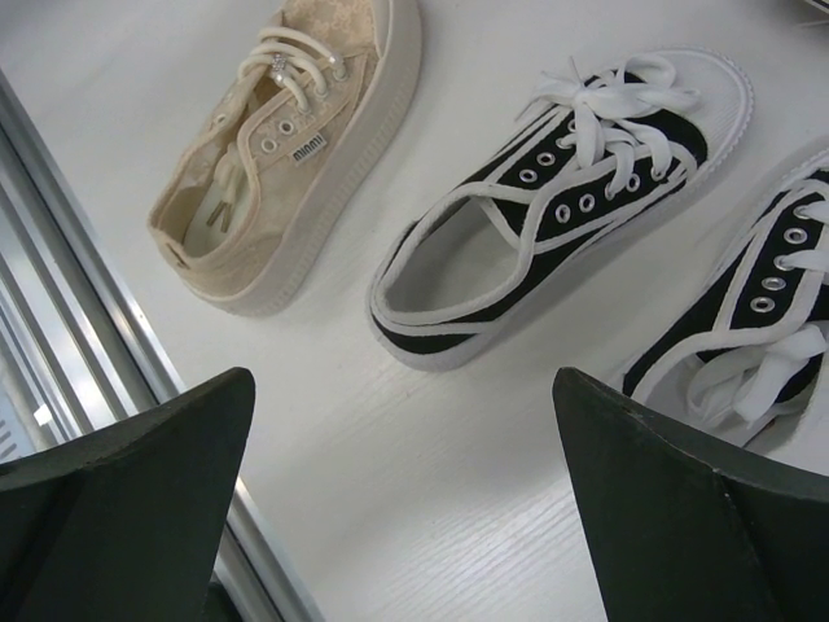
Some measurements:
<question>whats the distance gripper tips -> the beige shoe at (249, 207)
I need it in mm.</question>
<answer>179</answer>
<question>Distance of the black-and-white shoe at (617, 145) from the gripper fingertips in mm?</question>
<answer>179</answer>
